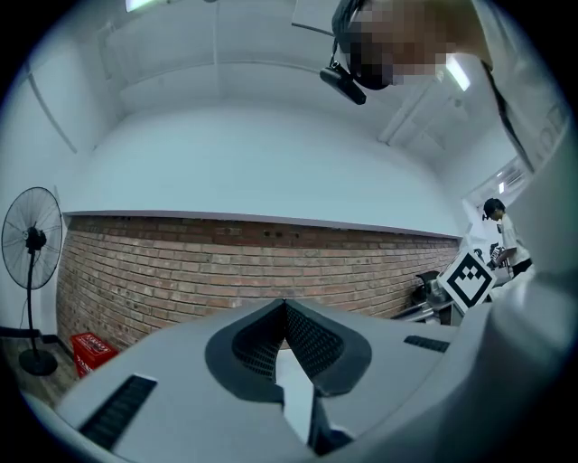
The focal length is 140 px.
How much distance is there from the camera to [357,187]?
3.409ft

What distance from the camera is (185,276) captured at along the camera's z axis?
2.250 ft

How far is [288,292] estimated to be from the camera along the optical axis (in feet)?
2.544

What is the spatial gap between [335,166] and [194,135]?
1291mm

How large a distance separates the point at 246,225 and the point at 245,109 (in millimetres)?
1383

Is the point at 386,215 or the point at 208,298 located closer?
the point at 208,298

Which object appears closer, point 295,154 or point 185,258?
point 185,258

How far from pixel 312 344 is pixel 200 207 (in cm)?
86.1

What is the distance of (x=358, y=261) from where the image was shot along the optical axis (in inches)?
37.43

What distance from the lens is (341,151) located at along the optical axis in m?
1.199

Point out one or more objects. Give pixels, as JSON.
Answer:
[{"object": "standing fan", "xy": [32, 240]}]

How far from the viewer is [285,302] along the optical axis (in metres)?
0.101

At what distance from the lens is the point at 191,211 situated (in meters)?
0.692

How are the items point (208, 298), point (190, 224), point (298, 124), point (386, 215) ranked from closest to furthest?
point (208, 298)
point (190, 224)
point (386, 215)
point (298, 124)

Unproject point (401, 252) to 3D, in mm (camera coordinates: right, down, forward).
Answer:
(1079, 207, 1085)

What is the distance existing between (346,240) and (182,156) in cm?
142.7

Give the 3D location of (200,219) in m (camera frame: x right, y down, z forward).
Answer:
(-0.600, -0.082, 0.831)

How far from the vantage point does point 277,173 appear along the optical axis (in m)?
0.912
